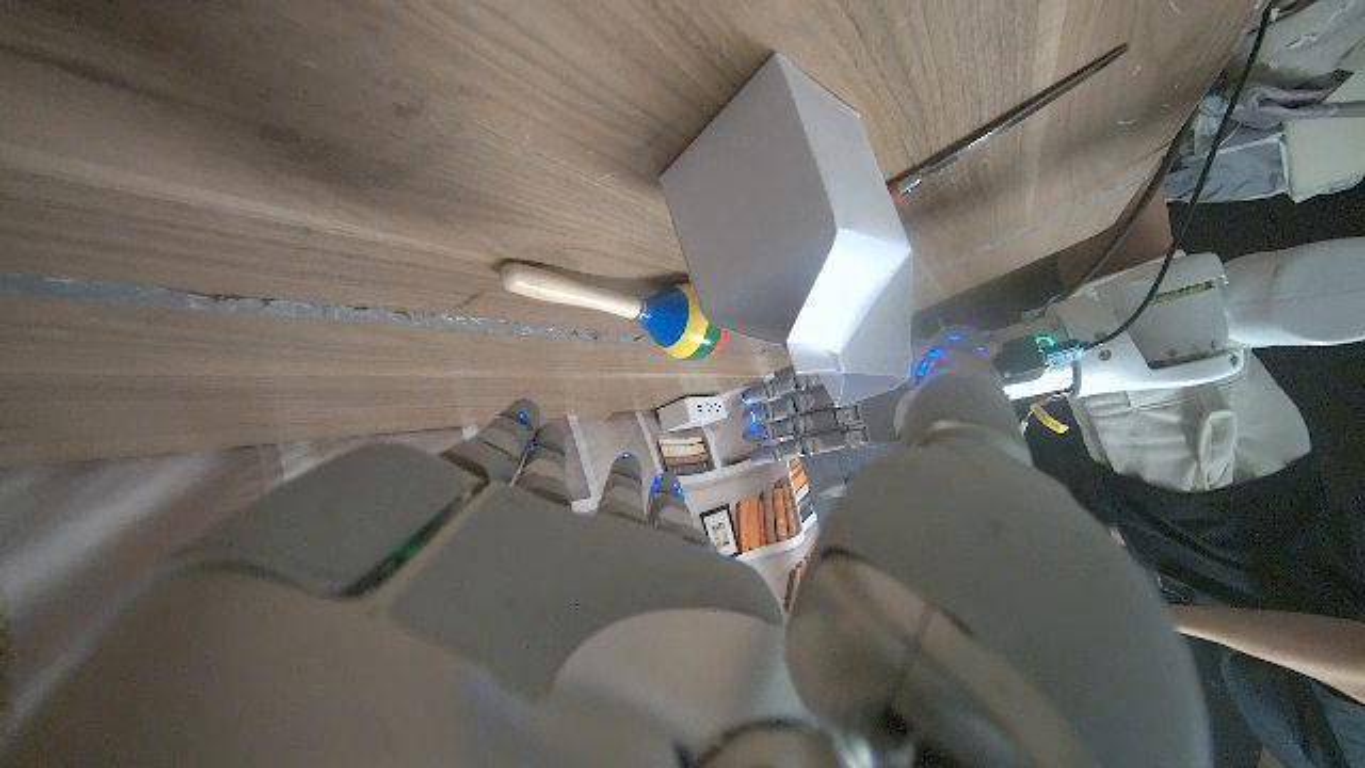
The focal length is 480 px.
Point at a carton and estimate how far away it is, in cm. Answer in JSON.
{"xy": [788, 214], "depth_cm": 18.5}
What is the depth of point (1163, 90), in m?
0.32
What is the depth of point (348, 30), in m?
0.14
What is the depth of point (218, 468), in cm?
39.6
